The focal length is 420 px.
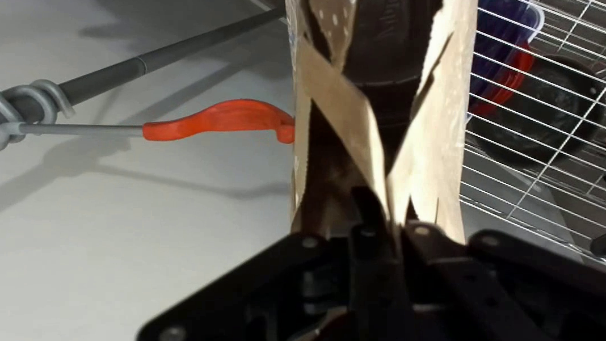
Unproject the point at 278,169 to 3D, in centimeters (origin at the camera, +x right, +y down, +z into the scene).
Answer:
(-5.0, -0.2, 85.8)

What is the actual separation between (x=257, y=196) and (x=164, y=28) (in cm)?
60.9

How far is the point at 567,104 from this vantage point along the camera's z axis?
88.7cm

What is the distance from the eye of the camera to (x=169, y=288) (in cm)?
53.1

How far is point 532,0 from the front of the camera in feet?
2.509

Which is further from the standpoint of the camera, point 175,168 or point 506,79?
point 506,79

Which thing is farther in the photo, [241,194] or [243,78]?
[243,78]

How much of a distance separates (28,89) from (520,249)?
49.4cm

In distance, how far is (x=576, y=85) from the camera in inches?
34.46

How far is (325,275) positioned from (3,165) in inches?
23.13

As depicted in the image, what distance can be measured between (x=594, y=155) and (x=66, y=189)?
1071 mm

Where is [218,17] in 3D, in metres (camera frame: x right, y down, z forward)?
(-0.271, -0.492, 1.345)

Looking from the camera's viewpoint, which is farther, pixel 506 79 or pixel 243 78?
pixel 243 78

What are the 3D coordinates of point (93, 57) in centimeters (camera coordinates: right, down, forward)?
(-42.1, -22.7, 83.6)

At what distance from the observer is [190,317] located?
0.309 ft

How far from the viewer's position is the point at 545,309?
0.112 meters

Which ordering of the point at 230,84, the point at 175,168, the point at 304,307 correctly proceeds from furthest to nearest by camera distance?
the point at 230,84, the point at 175,168, the point at 304,307

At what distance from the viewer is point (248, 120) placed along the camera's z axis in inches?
12.54

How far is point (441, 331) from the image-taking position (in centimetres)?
9.5

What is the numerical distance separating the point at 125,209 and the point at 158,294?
145 millimetres

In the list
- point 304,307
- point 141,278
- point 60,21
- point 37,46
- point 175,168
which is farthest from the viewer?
point 60,21

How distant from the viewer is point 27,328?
41.8cm

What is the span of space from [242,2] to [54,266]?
4.378 ft
